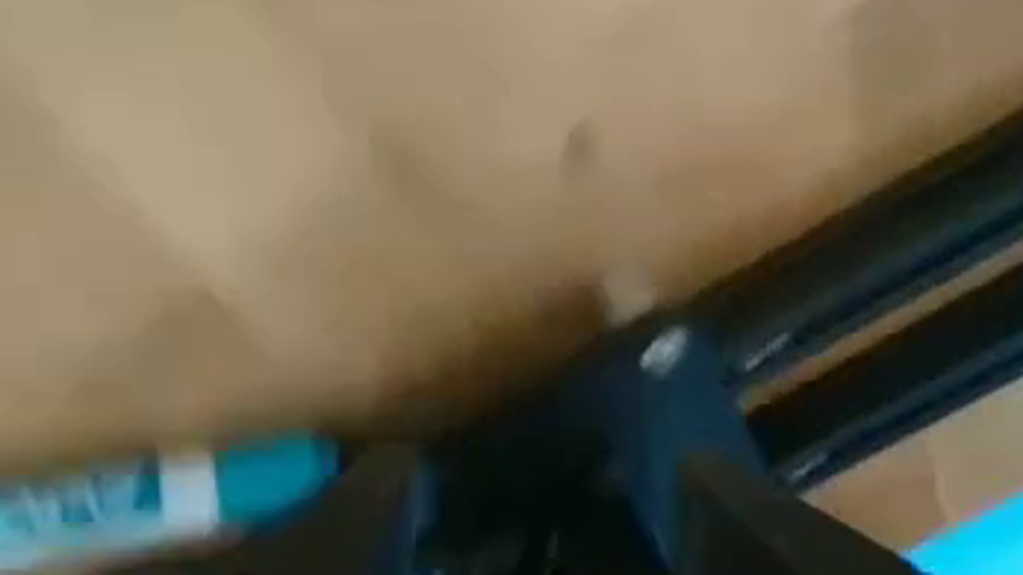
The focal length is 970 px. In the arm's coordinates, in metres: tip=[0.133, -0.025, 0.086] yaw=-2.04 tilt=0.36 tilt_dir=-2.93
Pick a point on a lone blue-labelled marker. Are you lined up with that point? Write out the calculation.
Lone blue-labelled marker: pixel (54, 523)
Going straight down, the gripper lands at: (392, 135)
Gap right in the picture ~ -0.081 m
Gap up in the picture ~ -0.083 m
Picture right, in the arm's axes = (cos(yaw), sin(yaw)) = (cos(-2.04), sin(-2.04)) = (-0.452, -0.892)
Picture up, in the arm's axes = (-sin(yaw), cos(yaw)) = (0.892, -0.452)
Move = gap right * picture right + gap up * picture up = -0.081 * (-0.452, -0.892) + (-0.083) * (0.892, -0.452) = (-0.037, 0.110) m
Goal = tip + move = (0.133, -0.025) + (-0.037, 0.110) = (0.096, 0.085) m
Distance to move = sqrt((-0.037)**2 + 0.110**2) = 0.116 m
Lined up (within 0.02 m)? 0.116 >= 0.02, so no
